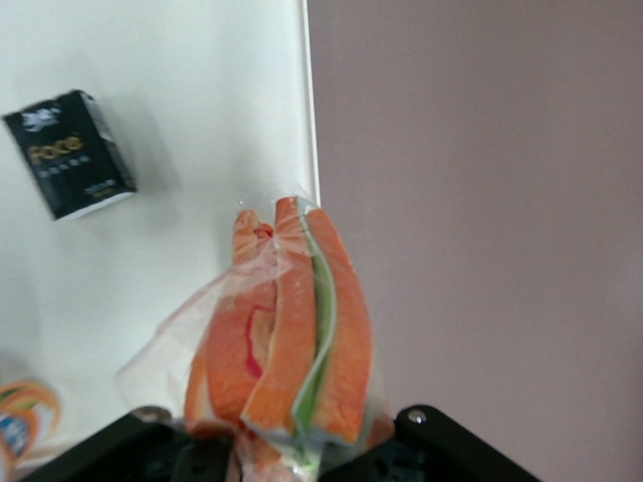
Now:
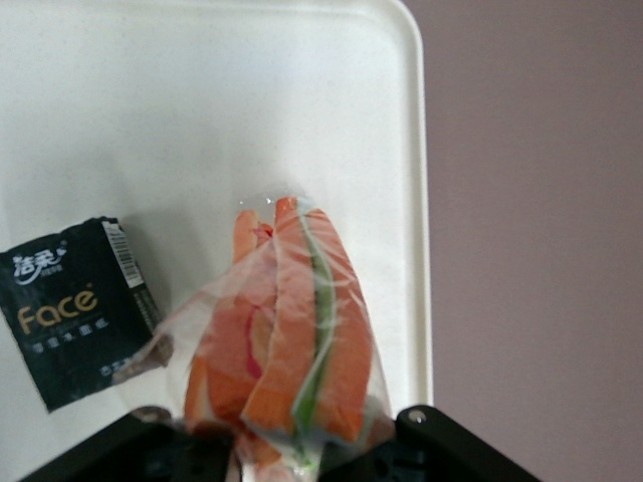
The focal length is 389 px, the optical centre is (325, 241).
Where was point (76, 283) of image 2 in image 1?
[67, 131]
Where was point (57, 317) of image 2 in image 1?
[55, 153]
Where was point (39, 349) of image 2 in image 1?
[45, 175]
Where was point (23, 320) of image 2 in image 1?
[31, 155]
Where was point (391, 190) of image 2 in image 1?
[291, 81]
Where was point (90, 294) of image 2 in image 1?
[77, 139]
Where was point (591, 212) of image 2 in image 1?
[448, 100]
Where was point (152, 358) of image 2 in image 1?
[120, 186]
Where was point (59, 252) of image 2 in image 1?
[54, 110]
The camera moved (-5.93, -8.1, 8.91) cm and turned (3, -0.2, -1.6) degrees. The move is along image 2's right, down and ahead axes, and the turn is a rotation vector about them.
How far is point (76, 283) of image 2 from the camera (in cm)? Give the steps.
Match in image 1: (67, 131)
Lens distortion: small
Corrected for the turn = (67, 131) rotated by (-3, 0.2, 1.6) degrees = (75, 146)
Parallax in y = 146 - 283 = -137 px
Pixels from centre = 146 - 241 = -95 px
Depth = (focal length · move down - pixels from centre · move ahead) / parallax = (389 · (-8.1) - (-95) · 8.91) / (-137) = (-3150.9 - (-846.45)) / (-137) = -2304.45 / (-137) = 16.8 cm
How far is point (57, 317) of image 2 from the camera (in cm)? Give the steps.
Match in image 1: (55, 153)
Lens distortion: small
Corrected for the turn = (55, 153) rotated by (-3, 0.2, 1.6) degrees = (62, 167)
Parallax in y = 167 - 317 = -150 px
Pixels from centre = 167 - 241 = -74 px
Depth = (focal length · move down - pixels from centre · move ahead) / parallax = (389 · (-8.1) - (-74) · 8.91) / (-150) = (-3150.9 - (-659.34)) / (-150) = -2491.56 / (-150) = 16.6 cm
